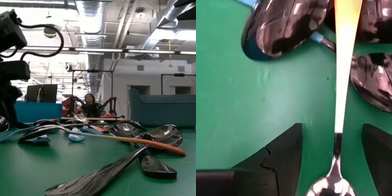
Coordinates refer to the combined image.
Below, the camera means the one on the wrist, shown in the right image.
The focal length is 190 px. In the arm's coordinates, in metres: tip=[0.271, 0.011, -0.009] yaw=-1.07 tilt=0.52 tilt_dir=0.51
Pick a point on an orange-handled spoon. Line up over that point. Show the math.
Orange-handled spoon: pixel (342, 80)
Going straight down, the gripper lands at: (332, 132)
Gap right in the picture ≈ 0.005 m
Gap up in the picture ≈ 0.028 m
Picture right, in the arm's axes = (cos(yaw), sin(yaw)) = (cos(-1.07), sin(-1.07)) = (0.480, -0.877)
Picture up, in the arm's axes = (-sin(yaw), cos(yaw)) = (0.877, 0.480)
Move = gap right · picture right + gap up · picture up = 0.005 · (0.480, -0.877) + 0.028 · (0.877, 0.480) = (0.027, 0.009) m
Target = tip + move = (0.271, 0.011) + (0.027, 0.009) = (0.298, 0.020) m
Length of the move = √(0.027² + 0.009²) = 0.028 m
Lined up to begin with (within 0.02 m)? 0.028 ≥ 0.02, so no
